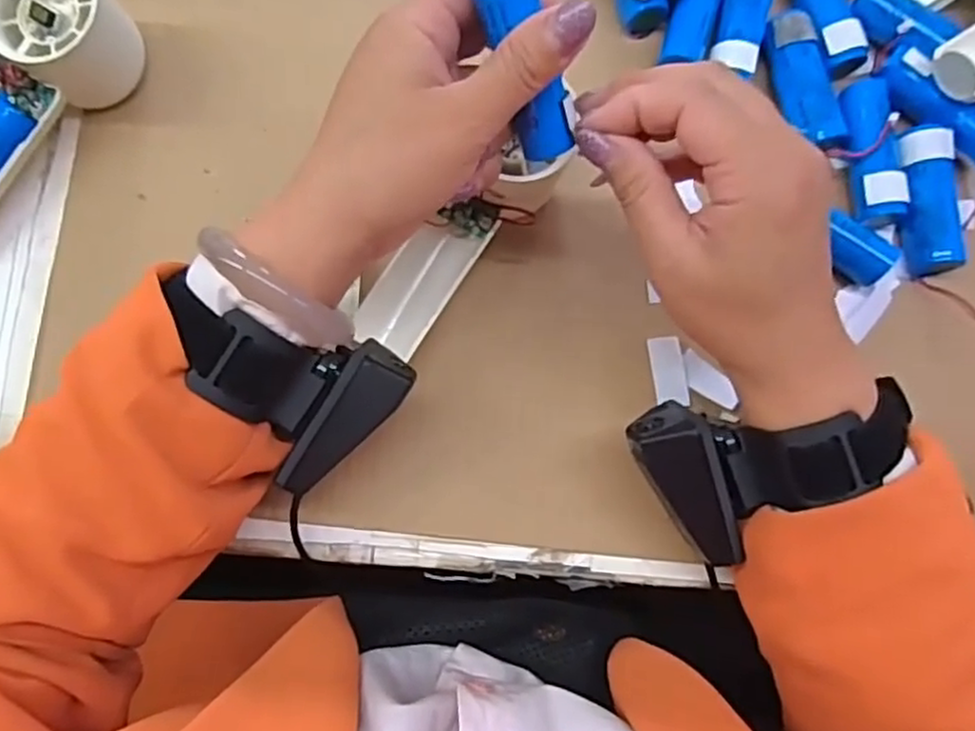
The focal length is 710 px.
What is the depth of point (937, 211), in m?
0.345
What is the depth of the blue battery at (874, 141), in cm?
35.8
